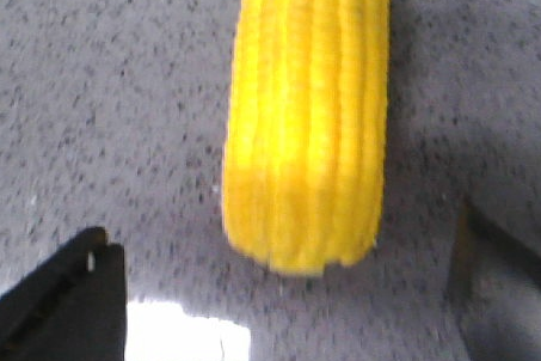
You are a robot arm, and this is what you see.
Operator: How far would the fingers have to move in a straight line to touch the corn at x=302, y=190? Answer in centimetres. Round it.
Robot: 5
